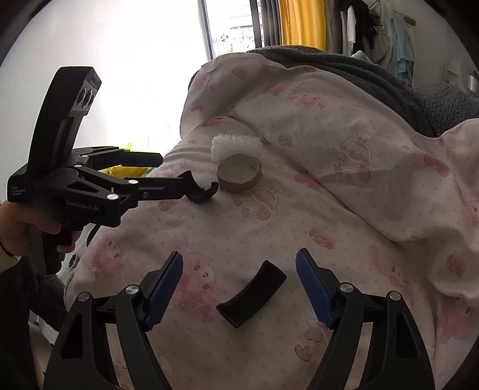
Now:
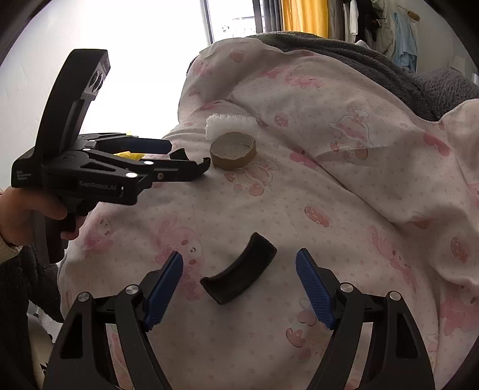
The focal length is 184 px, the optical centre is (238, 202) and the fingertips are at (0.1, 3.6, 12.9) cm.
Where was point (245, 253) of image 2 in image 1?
[256, 279]
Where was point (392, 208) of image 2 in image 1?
[392, 227]
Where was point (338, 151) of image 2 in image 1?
[341, 173]
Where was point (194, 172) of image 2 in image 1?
[203, 197]
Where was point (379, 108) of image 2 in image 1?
[382, 129]
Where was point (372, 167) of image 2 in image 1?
[374, 189]
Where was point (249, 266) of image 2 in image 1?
[260, 290]
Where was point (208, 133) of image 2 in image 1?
[214, 155]
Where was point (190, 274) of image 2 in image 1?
[204, 298]
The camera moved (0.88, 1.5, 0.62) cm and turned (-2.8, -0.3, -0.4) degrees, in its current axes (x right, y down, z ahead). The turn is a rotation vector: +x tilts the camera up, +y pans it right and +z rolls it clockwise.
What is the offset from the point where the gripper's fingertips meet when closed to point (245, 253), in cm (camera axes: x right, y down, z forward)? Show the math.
In image 1: (256, 279)
Lens distortion: too large to triangulate
Depth ≈ 12.1 cm
Right of the camera ≈ 0.4 cm
Down from the camera ≈ 3.5 cm
From the fingertips = (right, down, depth) - fingertips = (0.4, 3.5, 12.1) - (0.1, 3.6, 12.9) = (0.3, -0.1, -0.8) cm
If I closed now, would that point be between the fingertips? yes
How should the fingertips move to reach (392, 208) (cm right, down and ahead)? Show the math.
In image 1: (392, 227)
Lens distortion: too large to triangulate
Depth ≈ 13.2 cm
Right of the camera ≈ 15.0 cm
Down from the camera ≈ 0.6 cm
From the fingertips = (right, down, depth) - fingertips = (15.0, 0.6, 13.2) - (0.1, 3.6, 12.9) = (14.9, -3.0, 0.3) cm
If I closed now, would that point be between the fingertips? no
